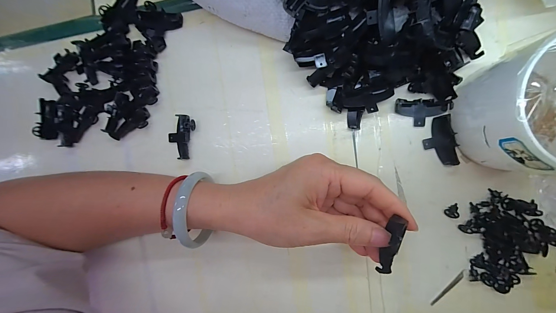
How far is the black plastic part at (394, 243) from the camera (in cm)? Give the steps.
Edge pixels: (400, 216), (380, 273)
Physical size ≈ 4.2 cm
Apparent size = √((400 - 380)² + (273 - 216)²) = 60 px
Focal length ≈ 250 px
Depth = focal length × physical size / apparent size = 250 × 4.2 / 60 = 17.5 cm
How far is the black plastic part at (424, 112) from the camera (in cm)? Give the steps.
Edge pixels: (394, 106), (453, 108)
Physical size ≈ 4.8 cm
Apparent size = √((453 - 394)² + (108 - 106)²) = 59 px
Depth = focal length × physical size / apparent size = 250 × 4.8 / 59 = 20.3 cm
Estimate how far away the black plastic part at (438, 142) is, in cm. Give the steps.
Edge pixels: (434, 117), (445, 165)
Physical size ≈ 4.1 cm
Apparent size = √((445 - 434)² + (165 - 117)²) = 49 px
Depth = focal length × physical size / apparent size = 250 × 4.1 / 49 = 20.9 cm
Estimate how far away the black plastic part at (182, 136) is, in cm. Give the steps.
Edge pixels: (186, 114), (177, 159)
Physical size ≈ 4.3 cm
Apparent size = √((186 - 177)² + (159 - 114)²) = 46 px
Depth = focal length × physical size / apparent size = 250 × 4.3 / 46 = 23.4 cm
